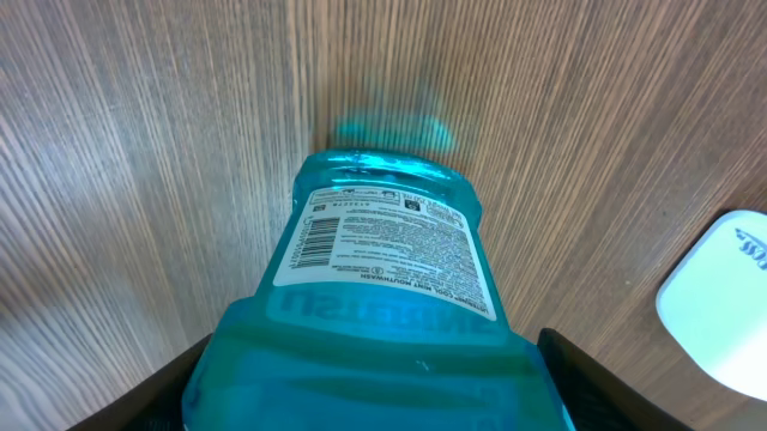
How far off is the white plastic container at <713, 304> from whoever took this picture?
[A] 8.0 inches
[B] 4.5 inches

A

